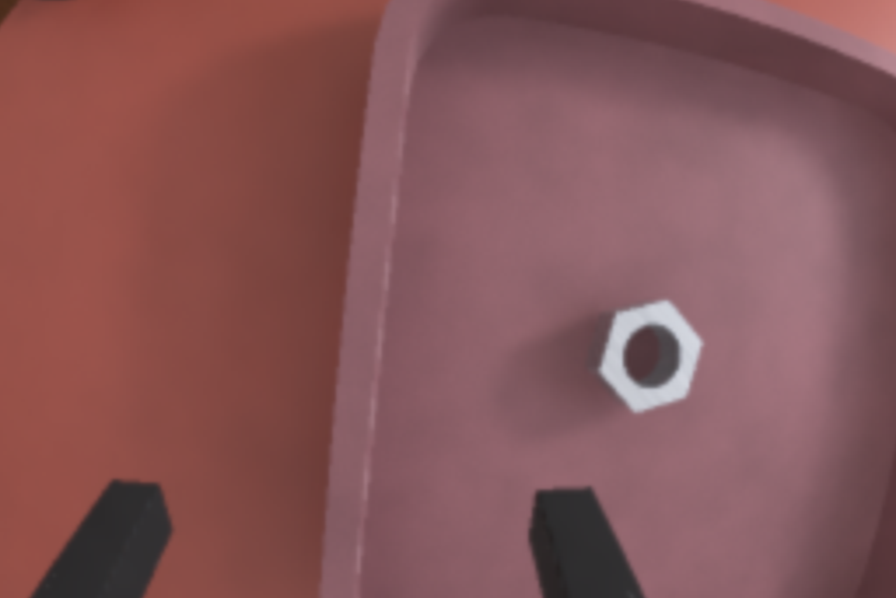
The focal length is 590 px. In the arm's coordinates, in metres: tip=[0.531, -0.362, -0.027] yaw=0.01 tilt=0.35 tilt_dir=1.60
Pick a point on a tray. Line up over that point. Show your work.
Tray: at (589, 208)
Where the gripper would land: (360, 461)
Offset right in the image ≈ 0.060 m
Offset up in the image ≈ 0.060 m
Image right, in the arm's axes = (cos(yaw), sin(yaw)) = (cos(0.01), sin(0.01)) = (1.000, 0.010)
Image up, in the arm's axes = (-sin(yaw), cos(yaw)) = (-0.010, 1.000)
Move = offset right · image right + offset up · image up = 0.060 · (1.000, 0.010) + 0.060 · (-0.010, 1.000) = (0.059, 0.061) m
New position = tip + move = (0.531, -0.362) + (0.059, 0.061) = (0.590, -0.301) m
Length of the move = √(0.059² + 0.061²) = 0.085 m
Lined up before the move (within 0.02 m)? 0.085 ≥ 0.02, so no
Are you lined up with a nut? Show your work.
Nut: at (670, 358)
Where the gripper would land: (360, 461)
Offset right in the image ≈ 0.080 m
Offset up in the image ≈ 0.020 m
Image right, in the arm's axes = (cos(yaw), sin(yaw)) = (cos(0.01), sin(0.01)) = (1.000, 0.010)
Image up, in the arm's axes = (-sin(yaw), cos(yaw)) = (-0.010, 1.000)
Move = offset right · image right + offset up · image up = 0.080 · (1.000, 0.010) + 0.020 · (-0.010, 1.000) = (0.080, 0.021) m
New position = tip + move = (0.531, -0.362) + (0.080, 0.021) = (0.611, -0.341) m
Length of the move = √(0.080² + 0.021²) = 0.083 m
Lined up (within 0.02 m)? 0.083 ≥ 0.02, so no
